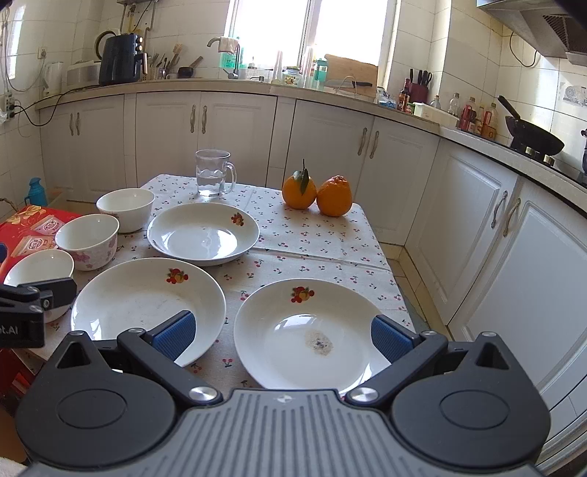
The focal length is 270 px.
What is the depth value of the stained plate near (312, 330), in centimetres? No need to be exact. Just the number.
31
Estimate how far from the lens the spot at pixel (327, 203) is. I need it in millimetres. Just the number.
590
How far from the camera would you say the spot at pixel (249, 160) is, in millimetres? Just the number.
1291
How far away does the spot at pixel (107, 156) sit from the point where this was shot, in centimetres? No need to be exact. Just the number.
127
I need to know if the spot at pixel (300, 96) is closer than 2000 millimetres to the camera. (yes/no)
yes
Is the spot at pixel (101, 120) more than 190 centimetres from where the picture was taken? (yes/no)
no
